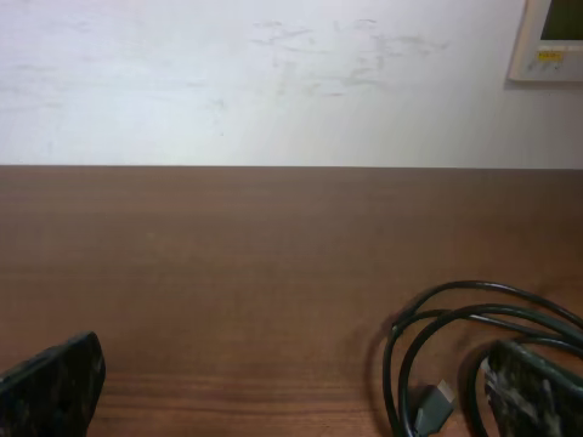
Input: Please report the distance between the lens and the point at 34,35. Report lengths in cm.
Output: ~52.9 cm
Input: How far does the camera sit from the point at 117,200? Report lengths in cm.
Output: ~52.4 cm
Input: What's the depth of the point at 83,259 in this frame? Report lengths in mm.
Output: ~412 mm
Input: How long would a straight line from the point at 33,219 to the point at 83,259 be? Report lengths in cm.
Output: ~12.7 cm
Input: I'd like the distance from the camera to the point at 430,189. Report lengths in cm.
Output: ~56.5 cm
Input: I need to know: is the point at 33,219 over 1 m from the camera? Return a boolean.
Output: False
